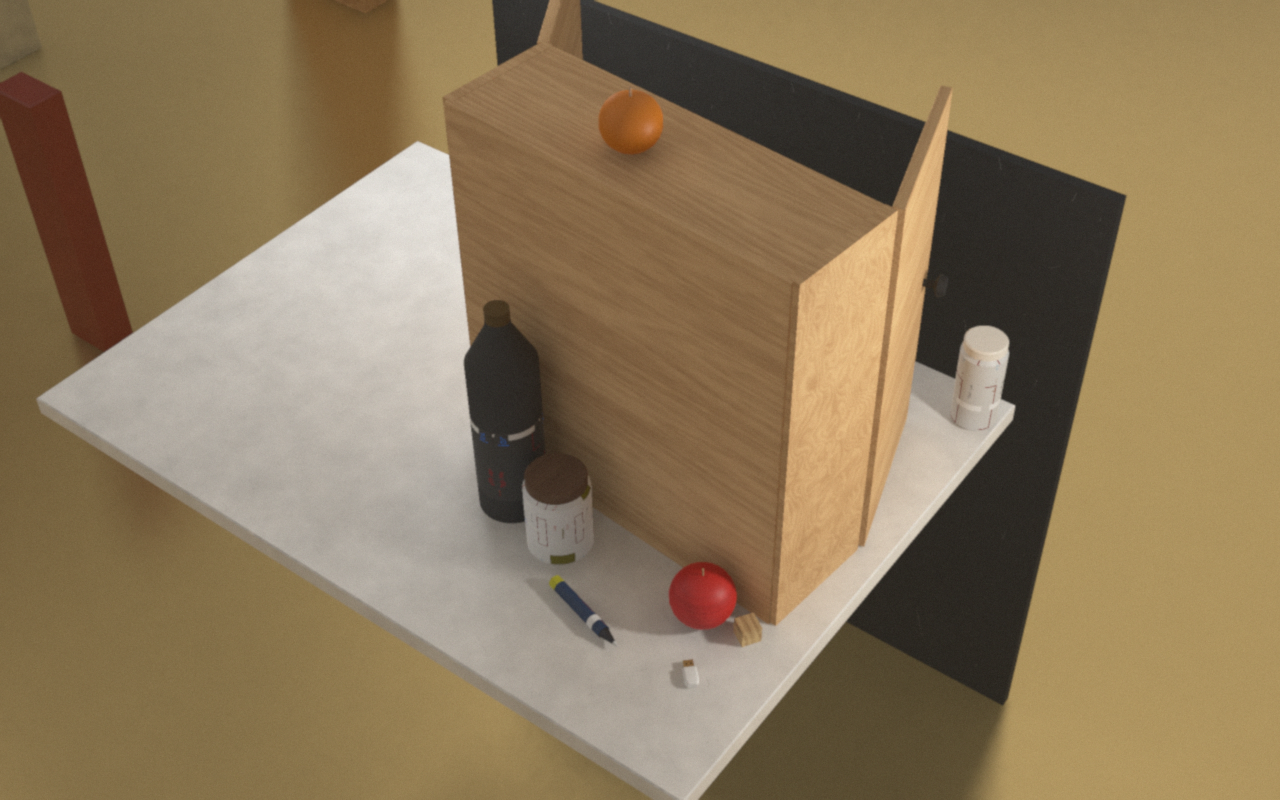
Along the viewing direction, how far away is the bottle located at (503, 412) in m? Just the number.
=> 1.88
What's the z-distance of the jar located at (558, 508) from the camera in m? Just the number.
=> 1.88
depth of pixel (552, 497)
Report lengths in m. Just the number.
=> 1.87
The bottle located at (503, 412) from the jar located at (558, 508), distance in m? Just the number.
=> 0.13
Work out how far the plug located at (690, 674) is from the camera's viewpoint. Report lengths in m. Just the number.
=> 1.82
Verify: pixel (1162, 254) has smaller depth from the camera than pixel (481, 416). (Y/N)
=> N
